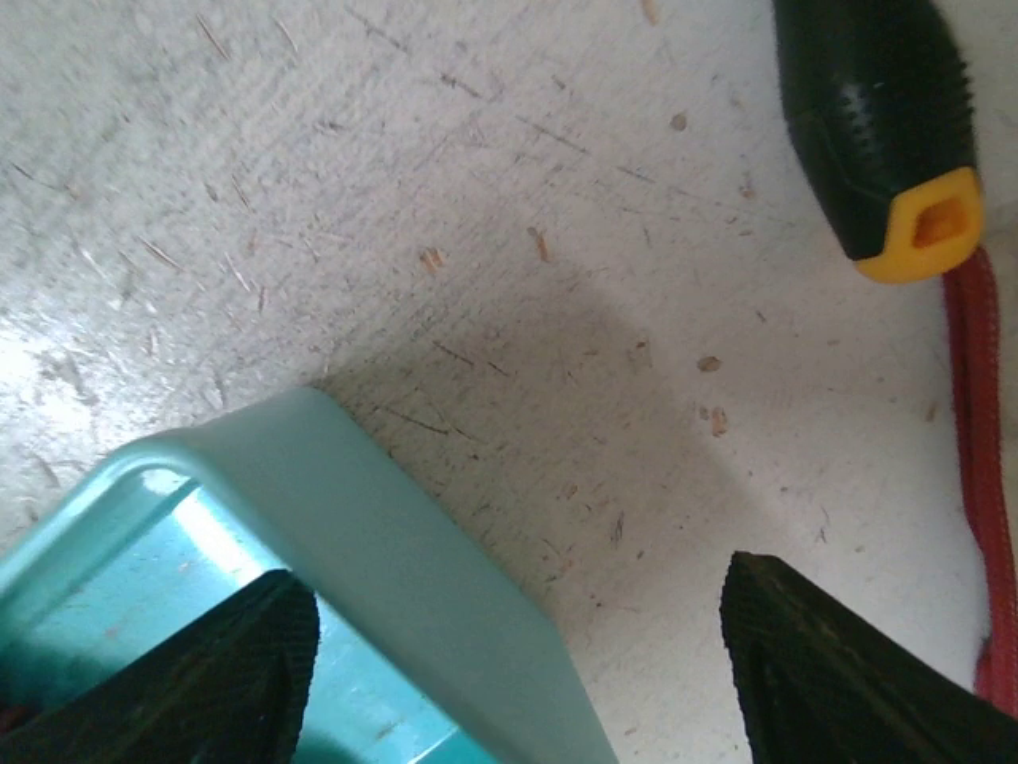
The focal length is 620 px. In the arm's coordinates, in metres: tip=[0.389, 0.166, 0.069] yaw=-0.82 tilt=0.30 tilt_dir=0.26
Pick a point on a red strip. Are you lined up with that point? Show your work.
Red strip: at (971, 287)
Going straight down, the gripper lands at: (480, 475)
Gap right in the picture: about 0.112 m
Gap up in the picture: about 0.043 m
Picture right, in the arm's axes = (cos(yaw), sin(yaw)) = (cos(-0.82), sin(-0.82)) = (0.682, -0.731)
Picture up, in the arm's axes = (-sin(yaw), cos(yaw)) = (0.731, 0.682)
Move = gap right * picture right + gap up * picture up = 0.112 * (0.682, -0.731) + 0.043 * (0.731, 0.682) = (0.108, -0.053) m
Target = tip + move = (0.389, 0.166) + (0.108, -0.053) = (0.497, 0.113) m
Distance to move = sqrt(0.108^2 + (-0.053)^2) = 0.120 m
Lined up (within 0.02 m)? 0.120 >= 0.02, so no
